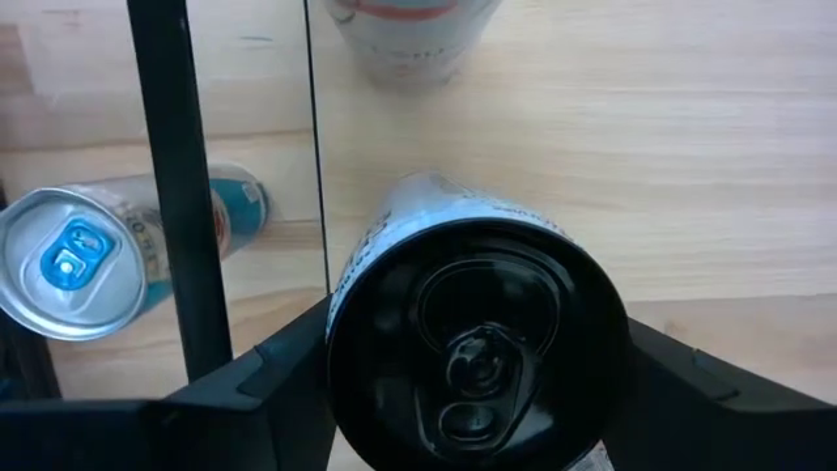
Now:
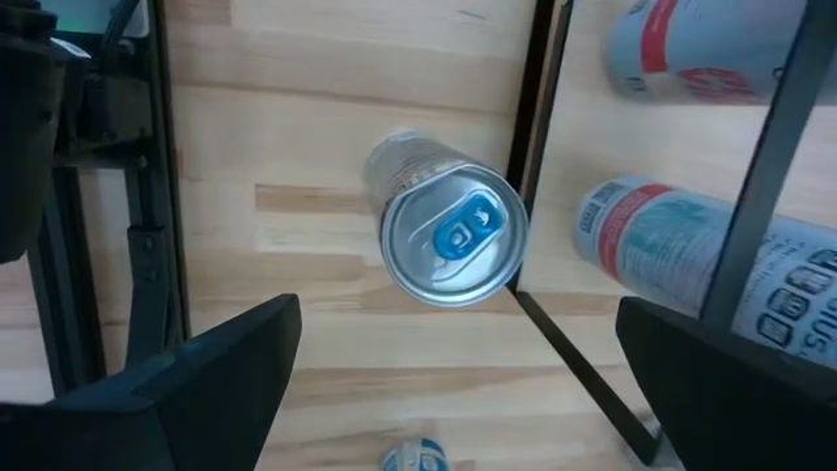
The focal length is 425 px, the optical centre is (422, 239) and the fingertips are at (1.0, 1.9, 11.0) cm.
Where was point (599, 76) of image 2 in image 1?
[357, 72]
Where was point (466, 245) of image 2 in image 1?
[83, 272]
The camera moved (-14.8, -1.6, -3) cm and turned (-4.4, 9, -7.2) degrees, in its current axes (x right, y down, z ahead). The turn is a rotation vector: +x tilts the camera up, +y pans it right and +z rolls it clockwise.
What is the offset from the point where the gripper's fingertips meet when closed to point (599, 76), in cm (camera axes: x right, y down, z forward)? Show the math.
Match in image 1: (357, 72)
Lens distortion: small
Without the rotation = (357, 72) rotated by (4.4, -9, 7.2) degrees = (308, 15)
Parallax in x = 308 - 599 = -291 px
Pixels from centre = 308 - 422 = -114 px
Depth = (focal length * move right - pixels from centre * move ahead) / parallax = (425 * (-14.8) - (-114) * (-3)) / (-291) = (-6290 - 342) / (-291) = -6632 / (-291) = 22.8 cm
Right of the camera = (x - centre x) * depth / focal length = (599 - 422) * 22.8 / 425 = 9.5 cm
Down from the camera = (y - centre y) * depth / focal length = (76 - 239) * 22.8 / 425 = -8.7 cm
From the fingertips = (right, down, depth) - fingertips = (9.5, -8.7, 22.8) - (1.0, 1.9, 11.0) = (8.5, -10.6, 11.8) cm
Is that point where the fingertips would close? no
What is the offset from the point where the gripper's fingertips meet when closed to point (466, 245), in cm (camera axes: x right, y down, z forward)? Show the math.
Match in image 1: (83, 272)
Lens distortion: small
Without the rotation = (83, 272) rotated by (4.4, -9, 7.2) degrees = (-43, 188)
Parallax in x = -43 - 466 = -509 px
Pixels from centre = -43 - 422 = -465 px
Depth = (focal length * move right - pixels from centre * move ahead) / parallax = (425 * (-14.8) - (-465) * (-3)) / (-509) = (-6290 - 1395) / (-509) = -7685 / (-509) = 15.1 cm
Right of the camera = (x - centre x) * depth / focal length = (466 - 422) * 15.1 / 425 = 1.6 cm
Down from the camera = (y - centre y) * depth / focal length = (245 - 239) * 15.1 / 425 = 0.2 cm
From the fingertips = (right, down, depth) - fingertips = (1.6, 0.2, 15.1) - (1.0, 1.9, 11.0) = (0.6, -1.7, 4.1) cm
Is that point where the fingertips would close? no
